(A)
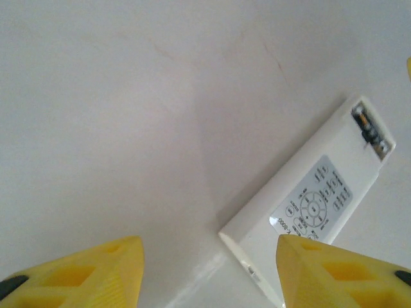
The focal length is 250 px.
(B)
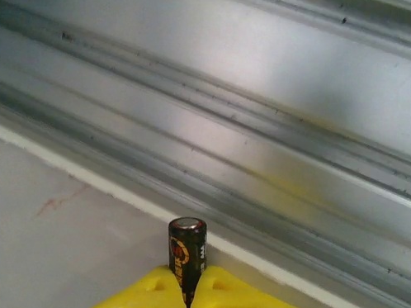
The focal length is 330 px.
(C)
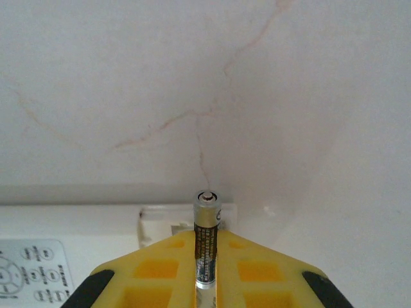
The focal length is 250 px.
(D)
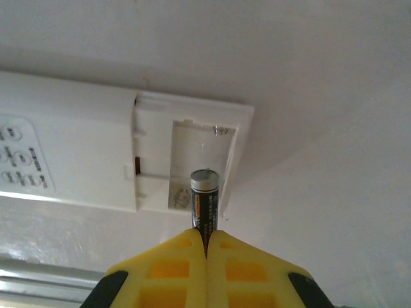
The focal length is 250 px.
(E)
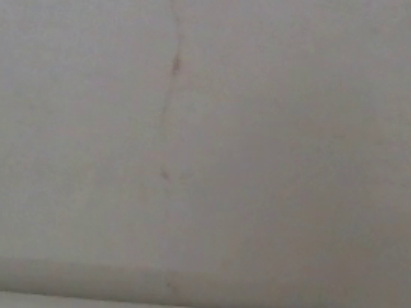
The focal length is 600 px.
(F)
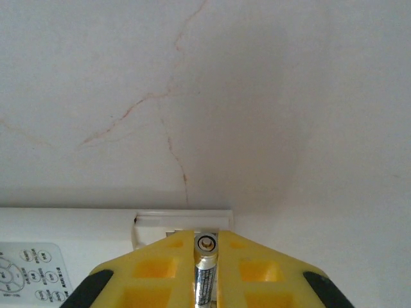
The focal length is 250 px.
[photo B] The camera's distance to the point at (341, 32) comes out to 8 cm.
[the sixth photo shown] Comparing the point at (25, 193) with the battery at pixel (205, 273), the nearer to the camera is the battery at pixel (205, 273).
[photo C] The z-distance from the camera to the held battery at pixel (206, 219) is 8 cm.
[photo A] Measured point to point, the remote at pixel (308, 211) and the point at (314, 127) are 7 cm apart.
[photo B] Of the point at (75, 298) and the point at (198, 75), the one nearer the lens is the point at (198, 75).
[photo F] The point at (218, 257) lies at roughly 7 cm from the camera.
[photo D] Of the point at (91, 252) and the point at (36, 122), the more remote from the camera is the point at (91, 252).
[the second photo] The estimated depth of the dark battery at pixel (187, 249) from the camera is 8 cm.
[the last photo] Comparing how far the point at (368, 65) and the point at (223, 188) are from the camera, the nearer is the point at (368, 65).
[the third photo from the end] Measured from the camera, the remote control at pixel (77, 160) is 9 cm away.
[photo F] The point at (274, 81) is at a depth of 9 cm.
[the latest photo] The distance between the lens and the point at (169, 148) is 10 cm.
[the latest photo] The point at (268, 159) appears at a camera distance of 10 cm.
